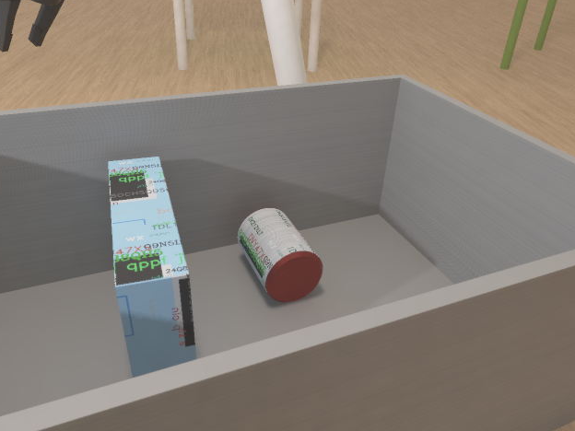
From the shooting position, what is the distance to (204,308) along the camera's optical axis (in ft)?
1.89

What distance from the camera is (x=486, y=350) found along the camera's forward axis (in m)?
0.32

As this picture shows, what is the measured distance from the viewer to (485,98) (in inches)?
51.49

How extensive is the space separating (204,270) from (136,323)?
250 mm

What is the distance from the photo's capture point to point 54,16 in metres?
0.71

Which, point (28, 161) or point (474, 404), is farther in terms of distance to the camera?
point (28, 161)

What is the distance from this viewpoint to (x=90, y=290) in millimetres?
594

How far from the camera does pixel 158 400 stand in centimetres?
22.0

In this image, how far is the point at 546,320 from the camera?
0.34 metres

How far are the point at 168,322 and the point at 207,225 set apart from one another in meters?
0.27

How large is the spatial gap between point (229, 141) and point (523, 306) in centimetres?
39.6

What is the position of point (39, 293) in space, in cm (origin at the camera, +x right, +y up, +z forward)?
(-29.8, -9.4, 58.6)

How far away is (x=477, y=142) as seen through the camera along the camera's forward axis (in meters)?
0.55

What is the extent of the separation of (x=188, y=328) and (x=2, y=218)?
0.28m

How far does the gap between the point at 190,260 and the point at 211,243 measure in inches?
1.49

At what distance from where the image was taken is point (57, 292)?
588 mm

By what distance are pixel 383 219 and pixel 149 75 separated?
892mm

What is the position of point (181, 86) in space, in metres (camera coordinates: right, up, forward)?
(-0.280, 0.341, 1.285)

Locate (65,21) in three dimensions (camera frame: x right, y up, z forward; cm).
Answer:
(-85.9, 75.2, 189.5)
